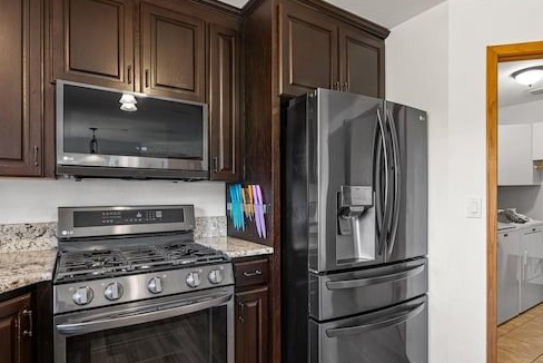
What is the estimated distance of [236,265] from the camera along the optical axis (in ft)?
5.96

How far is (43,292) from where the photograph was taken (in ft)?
4.31

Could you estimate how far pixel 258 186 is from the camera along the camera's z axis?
2.06 metres

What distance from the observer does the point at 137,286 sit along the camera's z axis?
143 cm

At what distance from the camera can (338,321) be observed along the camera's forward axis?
5.84 ft

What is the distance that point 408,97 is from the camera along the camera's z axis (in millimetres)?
2387

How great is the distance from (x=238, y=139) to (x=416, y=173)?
3.83 feet

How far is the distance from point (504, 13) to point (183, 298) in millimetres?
2487

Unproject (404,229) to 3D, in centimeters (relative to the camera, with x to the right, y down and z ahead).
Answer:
(81, 30, 205)

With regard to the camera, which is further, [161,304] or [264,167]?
[264,167]

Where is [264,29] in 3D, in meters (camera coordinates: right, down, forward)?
(-0.05, -0.92, 2.04)

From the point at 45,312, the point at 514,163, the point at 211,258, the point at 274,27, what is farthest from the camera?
the point at 514,163

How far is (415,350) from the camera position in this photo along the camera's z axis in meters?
2.10

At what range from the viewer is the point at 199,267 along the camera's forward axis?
1.61 metres

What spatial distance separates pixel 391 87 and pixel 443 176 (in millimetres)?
787

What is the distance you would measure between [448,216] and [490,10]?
4.26ft

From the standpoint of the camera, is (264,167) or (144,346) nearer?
(144,346)

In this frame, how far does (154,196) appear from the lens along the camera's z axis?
2.19 m

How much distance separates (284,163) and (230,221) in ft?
2.16

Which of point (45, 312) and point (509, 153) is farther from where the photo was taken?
point (509, 153)

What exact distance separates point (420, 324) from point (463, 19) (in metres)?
1.95

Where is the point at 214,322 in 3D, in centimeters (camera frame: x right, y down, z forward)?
(-29, 72, 167)

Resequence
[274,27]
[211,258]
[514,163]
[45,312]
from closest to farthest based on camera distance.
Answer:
1. [45,312]
2. [211,258]
3. [274,27]
4. [514,163]
